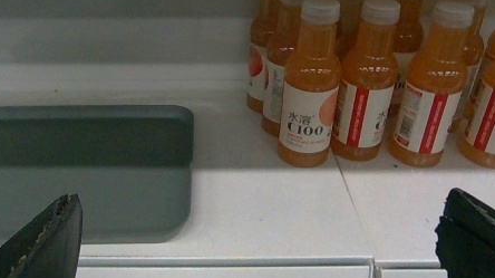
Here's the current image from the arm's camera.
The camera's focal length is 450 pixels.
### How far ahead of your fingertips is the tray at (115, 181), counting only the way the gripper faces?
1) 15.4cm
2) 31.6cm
2)

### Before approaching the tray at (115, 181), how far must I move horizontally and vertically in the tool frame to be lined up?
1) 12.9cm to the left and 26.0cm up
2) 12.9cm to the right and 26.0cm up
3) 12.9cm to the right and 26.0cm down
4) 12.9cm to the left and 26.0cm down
4)

